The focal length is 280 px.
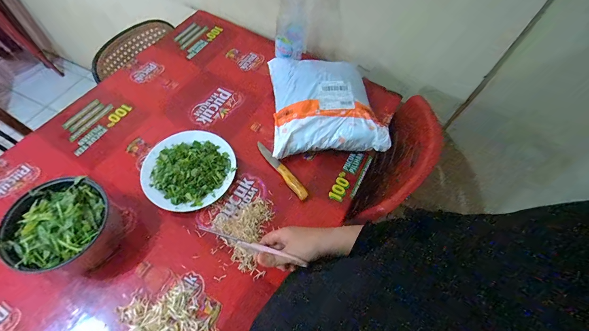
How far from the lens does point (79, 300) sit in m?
0.524

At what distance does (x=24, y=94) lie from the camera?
65.01 inches

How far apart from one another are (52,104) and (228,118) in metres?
1.557

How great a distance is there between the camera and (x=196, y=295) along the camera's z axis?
1.800 feet

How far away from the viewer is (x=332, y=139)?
687 mm

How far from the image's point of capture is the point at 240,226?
61.3 cm

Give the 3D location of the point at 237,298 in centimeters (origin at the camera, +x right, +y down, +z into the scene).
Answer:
(-11.4, 26.5, 55.0)

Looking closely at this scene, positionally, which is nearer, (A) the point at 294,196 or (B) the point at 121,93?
(A) the point at 294,196

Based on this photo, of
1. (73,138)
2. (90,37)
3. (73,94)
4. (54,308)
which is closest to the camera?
(54,308)

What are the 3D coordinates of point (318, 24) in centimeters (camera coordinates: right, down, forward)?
(7.8, -46.2, 90.2)

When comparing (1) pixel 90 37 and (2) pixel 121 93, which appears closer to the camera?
(2) pixel 121 93

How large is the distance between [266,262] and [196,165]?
324 mm

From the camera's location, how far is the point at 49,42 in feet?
5.341

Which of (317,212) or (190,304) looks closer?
(190,304)

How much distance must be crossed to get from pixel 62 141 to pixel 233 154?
1.461 feet

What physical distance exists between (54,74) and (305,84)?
192.3cm

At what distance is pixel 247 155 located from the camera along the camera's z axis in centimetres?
72.9

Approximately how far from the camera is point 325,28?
0.895 m

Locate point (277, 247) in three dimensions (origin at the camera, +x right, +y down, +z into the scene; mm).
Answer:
(-30, 139, 473)

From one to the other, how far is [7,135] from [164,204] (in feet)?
1.811

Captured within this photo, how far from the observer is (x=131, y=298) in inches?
21.04

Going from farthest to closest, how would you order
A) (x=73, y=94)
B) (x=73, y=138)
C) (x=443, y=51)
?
(x=73, y=94)
(x=73, y=138)
(x=443, y=51)

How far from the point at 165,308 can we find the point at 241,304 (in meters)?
0.143
